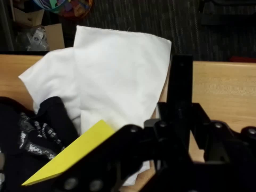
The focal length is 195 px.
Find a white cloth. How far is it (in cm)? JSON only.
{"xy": [108, 64], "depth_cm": 35.3}
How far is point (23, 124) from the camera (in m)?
0.34
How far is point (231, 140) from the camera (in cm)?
10.3
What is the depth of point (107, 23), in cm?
137.7
